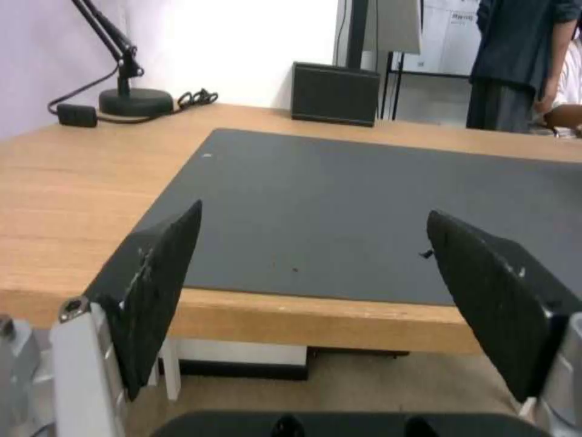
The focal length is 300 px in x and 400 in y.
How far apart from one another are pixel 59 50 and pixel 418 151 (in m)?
0.845

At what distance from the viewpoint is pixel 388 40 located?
1.793m

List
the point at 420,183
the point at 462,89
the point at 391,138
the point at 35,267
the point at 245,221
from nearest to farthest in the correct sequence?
the point at 35,267
the point at 245,221
the point at 420,183
the point at 391,138
the point at 462,89

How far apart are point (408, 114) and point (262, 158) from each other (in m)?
2.905

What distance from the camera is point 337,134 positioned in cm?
63.4

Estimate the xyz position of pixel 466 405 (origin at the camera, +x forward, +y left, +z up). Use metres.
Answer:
(1.095, -0.664, -0.519)

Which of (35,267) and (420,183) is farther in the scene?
(420,183)

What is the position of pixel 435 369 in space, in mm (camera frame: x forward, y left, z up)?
(1203, -599, -460)

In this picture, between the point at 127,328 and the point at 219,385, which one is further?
the point at 219,385

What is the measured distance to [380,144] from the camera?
0.580 m

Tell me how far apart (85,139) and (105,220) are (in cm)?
25.6

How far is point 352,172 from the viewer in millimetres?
436

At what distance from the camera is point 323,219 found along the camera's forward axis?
1.018 feet

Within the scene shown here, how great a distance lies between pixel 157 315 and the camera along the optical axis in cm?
9.4

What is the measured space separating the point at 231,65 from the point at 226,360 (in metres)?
0.794

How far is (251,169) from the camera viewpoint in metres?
0.412

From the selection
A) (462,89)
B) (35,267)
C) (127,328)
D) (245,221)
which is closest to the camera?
(127,328)

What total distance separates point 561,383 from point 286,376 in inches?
44.51

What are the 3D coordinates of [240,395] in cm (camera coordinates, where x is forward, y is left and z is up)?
(106.9, 17.8, -47.6)

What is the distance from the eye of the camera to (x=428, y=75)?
270.6 cm

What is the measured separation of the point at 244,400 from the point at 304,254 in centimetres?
93.8

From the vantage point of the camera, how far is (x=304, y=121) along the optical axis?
697 millimetres
